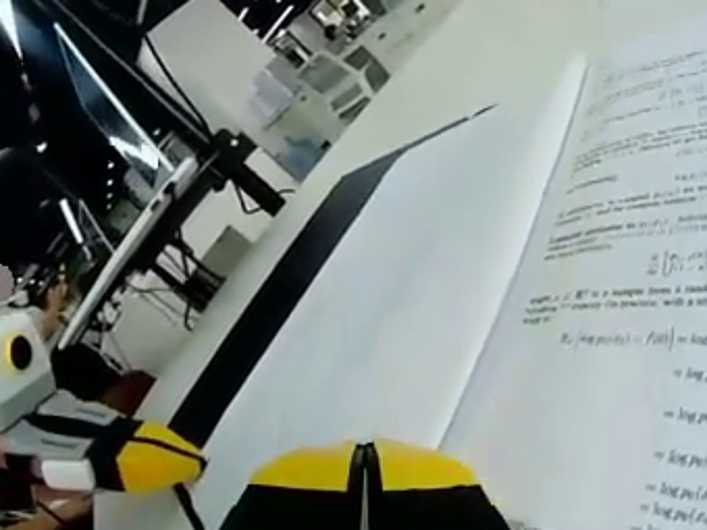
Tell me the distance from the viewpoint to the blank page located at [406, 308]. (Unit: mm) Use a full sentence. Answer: The camera depth at the blank page located at [406, 308] is 189 mm.
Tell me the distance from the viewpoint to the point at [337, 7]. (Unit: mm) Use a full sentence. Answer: In this image, the depth of the point at [337, 7] is roughly 4740 mm.
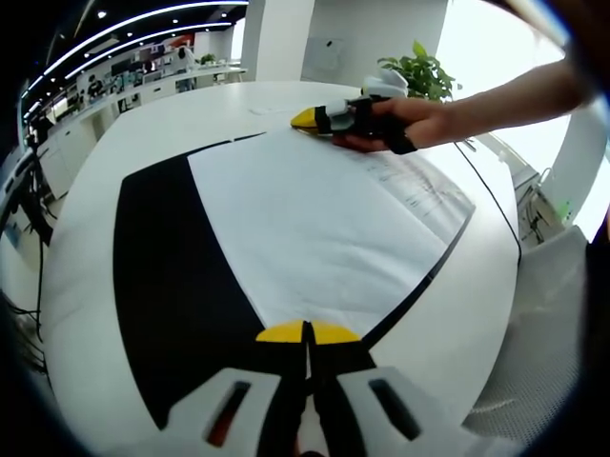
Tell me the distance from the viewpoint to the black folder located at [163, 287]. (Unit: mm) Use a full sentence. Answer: The camera depth at the black folder located at [163, 287] is 119 mm.
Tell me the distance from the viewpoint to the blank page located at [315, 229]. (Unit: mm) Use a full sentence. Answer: In this image, the depth of the blank page located at [315, 229] is roughly 174 mm.
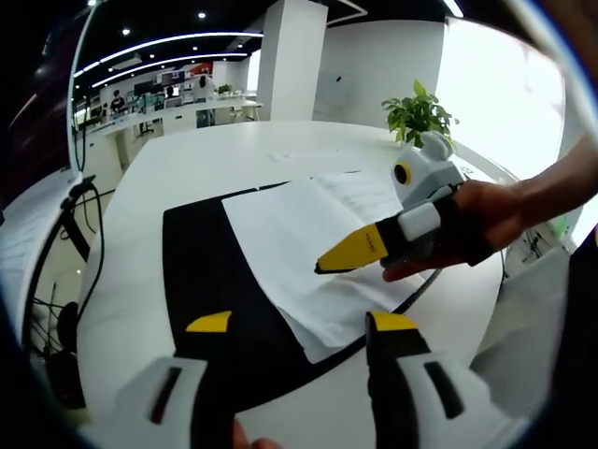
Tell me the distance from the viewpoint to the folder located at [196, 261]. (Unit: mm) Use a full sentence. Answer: The camera depth at the folder located at [196, 261] is 221 mm.
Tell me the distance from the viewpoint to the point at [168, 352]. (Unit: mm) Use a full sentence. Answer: In this image, the depth of the point at [168, 352] is roughly 128 mm.
